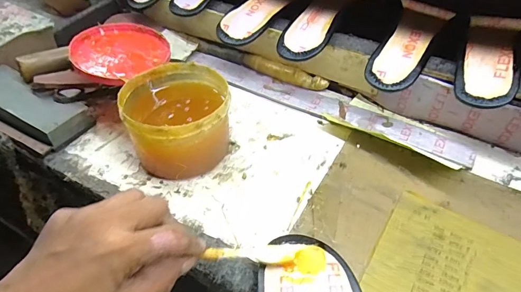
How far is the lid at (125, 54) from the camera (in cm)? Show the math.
Edge pixels: (68, 54), (170, 54)
Actual size parallel to the image plane ≈ 13.0 cm
Apparent size = 170 − 68 = 102 px
Focal length ≈ 370 px
Depth = focal length × actual size ÷ apparent size = 370 × 13.0 ÷ 102 = 47.2 cm
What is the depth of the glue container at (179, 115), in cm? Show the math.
Edge pixels: (173, 62), (173, 179)
Actual size parallel to the image plane ≈ 13.7 cm
Apparent size = 179 − 62 = 117 px
Depth = focal length × actual size ÷ apparent size = 370 × 13.7 ÷ 117 = 43.3 cm
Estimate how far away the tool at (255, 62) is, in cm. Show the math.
Edge pixels: (197, 44), (328, 87)
Actual size parallel to the image plane ≈ 20.8 cm
Apparent size = √((328 − 197)² + (87 − 44)²) = 138 px
Depth = focal length × actual size ÷ apparent size = 370 × 20.8 ÷ 138 = 55.8 cm
